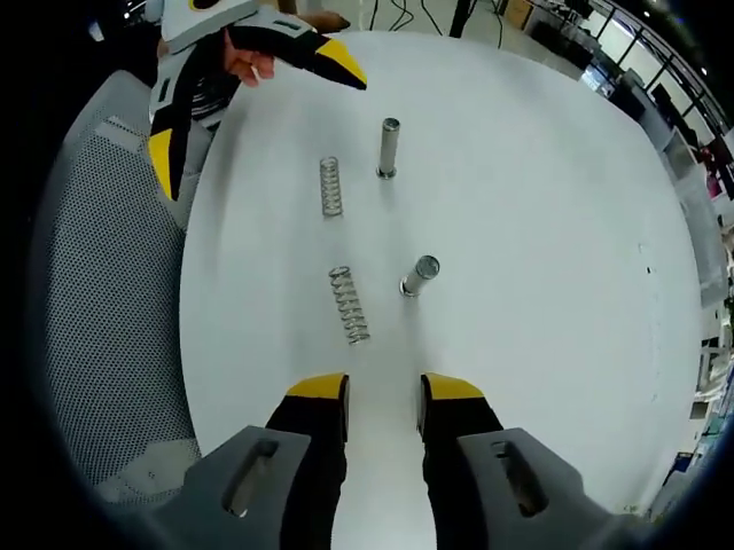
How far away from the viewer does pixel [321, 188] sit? Looks like 187 mm.
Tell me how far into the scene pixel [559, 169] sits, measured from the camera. I'd say 209 mm.
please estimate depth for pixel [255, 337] Roughly 158 mm from the viewpoint.
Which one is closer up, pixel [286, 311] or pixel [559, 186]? Pixel [286, 311], it seems.
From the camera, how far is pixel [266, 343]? Pixel [266, 343] sits about 157 mm away.
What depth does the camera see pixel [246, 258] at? Estimated at 173 mm.
